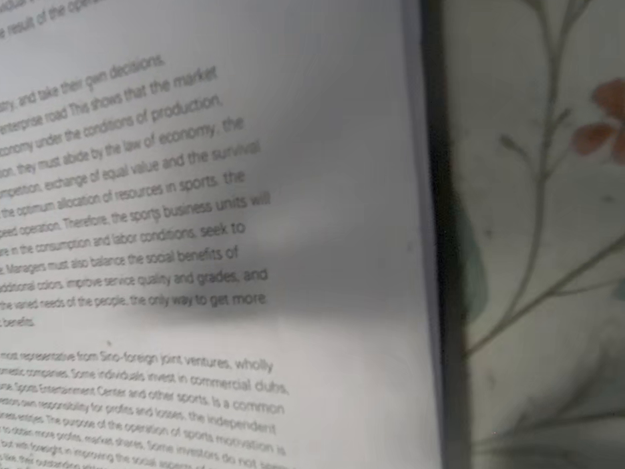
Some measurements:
the surface at (38, 467) depth ... 147 millimetres.
greater camera distance (the surface at (107, 313), the surface at (513, 328)) ... The surface at (107, 313).
straight-line distance the surface at (38, 467) to the surface at (107, 313) ... 72 millimetres.
